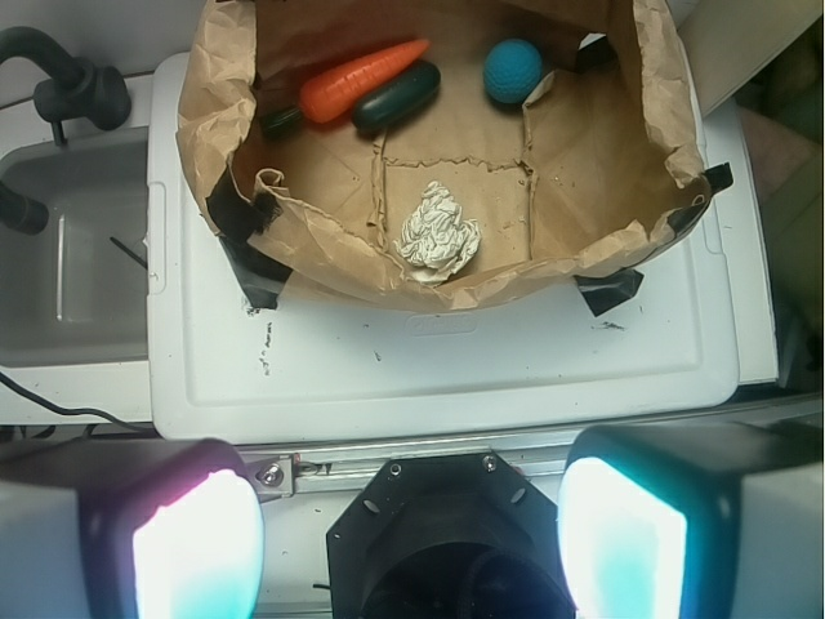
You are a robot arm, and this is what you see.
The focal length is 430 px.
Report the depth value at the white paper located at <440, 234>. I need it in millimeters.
about 262 mm
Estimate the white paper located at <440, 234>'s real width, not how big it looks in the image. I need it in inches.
about 1.9 in
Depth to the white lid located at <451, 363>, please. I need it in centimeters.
about 28.6 cm
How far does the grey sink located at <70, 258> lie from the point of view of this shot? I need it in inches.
about 14.2 in
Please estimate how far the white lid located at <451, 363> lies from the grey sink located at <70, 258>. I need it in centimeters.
about 34.5 cm
